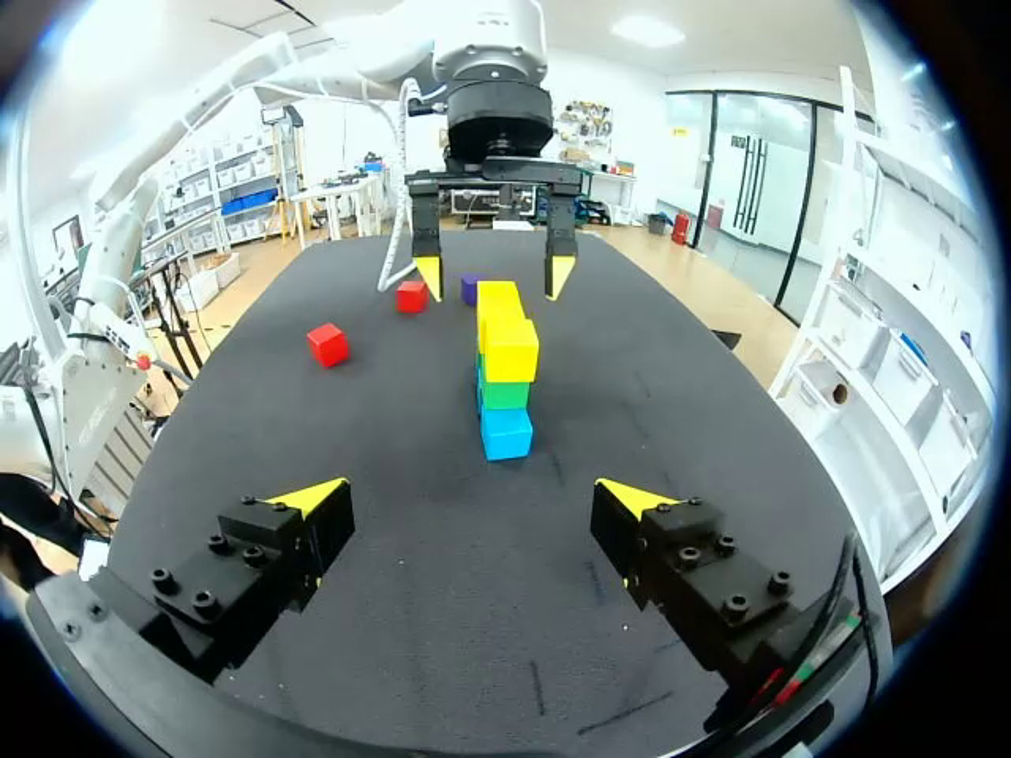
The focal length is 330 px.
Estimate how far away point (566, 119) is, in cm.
350.4
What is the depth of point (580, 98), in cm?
330.4
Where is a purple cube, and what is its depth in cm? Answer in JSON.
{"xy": [468, 283], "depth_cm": 40.5}
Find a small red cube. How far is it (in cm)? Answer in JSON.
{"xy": [413, 292], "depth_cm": 38.5}
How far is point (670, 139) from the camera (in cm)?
360.5
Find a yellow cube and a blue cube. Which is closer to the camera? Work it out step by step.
Yellow cube: pixel (511, 340), depth ≈ 19.6 cm
Blue cube: pixel (507, 430), depth ≈ 21.9 cm
Depths: 19.6 < 21.9
Closer: yellow cube
